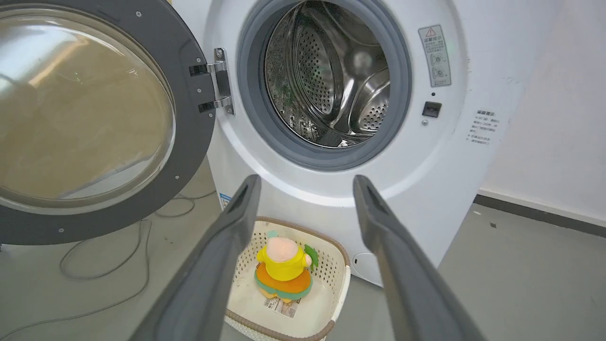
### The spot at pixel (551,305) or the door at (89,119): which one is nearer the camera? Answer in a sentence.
Between the spot at pixel (551,305) and the door at (89,119), the lens is nearest to the door at (89,119).

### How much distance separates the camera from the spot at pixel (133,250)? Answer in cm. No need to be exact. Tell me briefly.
The spot at pixel (133,250) sits 72 cm from the camera.

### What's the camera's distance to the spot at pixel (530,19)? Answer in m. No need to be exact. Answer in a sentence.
Looking through the camera, the spot at pixel (530,19) is about 0.24 m away.

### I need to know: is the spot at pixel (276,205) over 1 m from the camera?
No.

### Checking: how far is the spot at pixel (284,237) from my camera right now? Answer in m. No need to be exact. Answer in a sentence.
The z-distance from the camera to the spot at pixel (284,237) is 0.57 m.

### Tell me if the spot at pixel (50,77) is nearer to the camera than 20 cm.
No.

